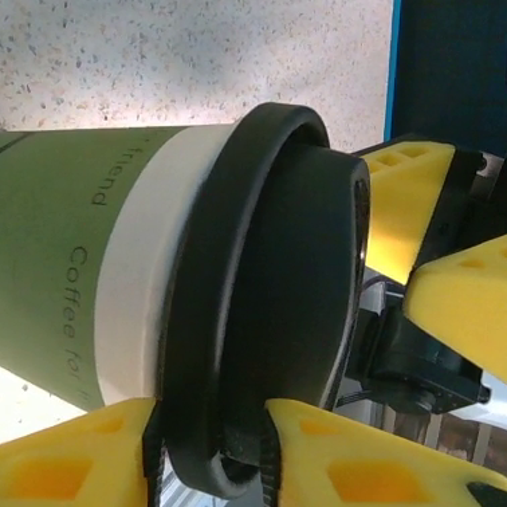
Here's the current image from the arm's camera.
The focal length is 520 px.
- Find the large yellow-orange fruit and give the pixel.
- The camera can't see the large yellow-orange fruit from here.
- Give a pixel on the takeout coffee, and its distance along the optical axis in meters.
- (30,272), 0.106 metres
